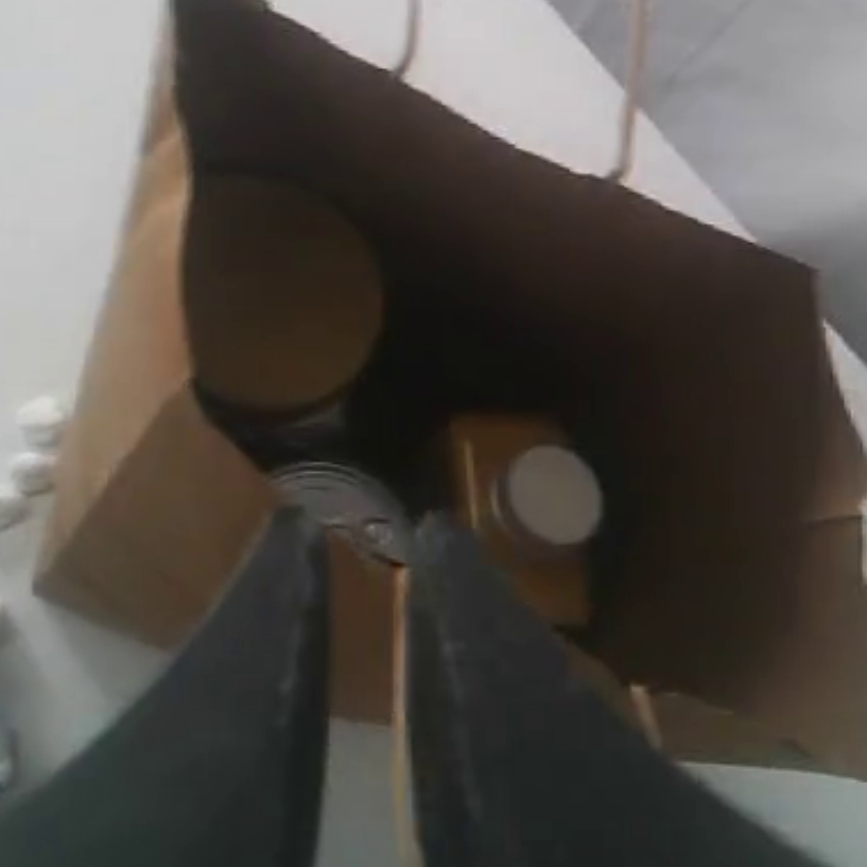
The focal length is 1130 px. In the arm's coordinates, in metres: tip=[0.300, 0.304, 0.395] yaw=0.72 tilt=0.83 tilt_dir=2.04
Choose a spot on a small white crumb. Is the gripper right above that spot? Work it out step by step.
Small white crumb: pixel (30, 470)
Where the gripper would land: (85, 787)
Offset right in the picture ≈ -0.038 m
Offset up in the picture ≈ 0.126 m
Picture right, in the arm's axes = (cos(yaw), sin(yaw)) = (cos(0.72), sin(0.72)) = (0.752, 0.659)
Picture up, in the arm's axes = (-sin(yaw), cos(yaw)) = (-0.659, 0.752)
Move = offset right × picture right + offset up × picture up = -0.038 × (0.752, 0.659) + 0.126 × (-0.659, 0.752) = (-0.112, 0.070) m
New position = tip + move = (0.300, 0.304) + (-0.112, 0.070) = (0.188, 0.374) m
Distance to move = √((-0.112)² + 0.070²) = 0.132 m
Lined up (within 0.02 m)? 0.132 ≥ 0.02, so no
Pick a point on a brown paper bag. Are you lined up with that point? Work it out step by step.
Brown paper bag: pixel (666, 335)
Where the gripper would land: (85, 787)
Offset right in the picture ≈ 0.186 m
Offset up in the picture ≈ 0.150 m
Picture right, in the arm's axes = (cos(yaw), sin(yaw)) = (cos(0.72), sin(0.72)) = (0.752, 0.659)
Picture up, in the arm's axes = (-sin(yaw), cos(yaw)) = (-0.659, 0.752)
Move = offset right × picture right + offset up × picture up = 0.186 × (0.752, 0.659) + 0.150 × (-0.659, 0.752) = (0.041, 0.235) m
New position = tip + move = (0.300, 0.304) + (0.041, 0.235) = (0.341, 0.539) m
Distance to move = √(0.041² + 0.235²) = 0.239 m
Lined up (within 0.02 m)? 0.239 ≥ 0.02, so no
